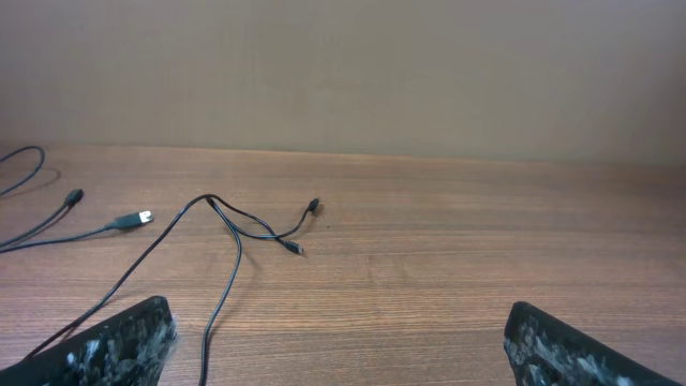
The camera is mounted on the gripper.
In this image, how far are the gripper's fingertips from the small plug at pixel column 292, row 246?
about 30.0 cm
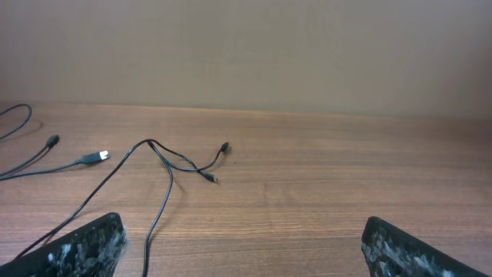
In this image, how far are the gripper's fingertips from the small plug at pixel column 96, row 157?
about 39.0 cm
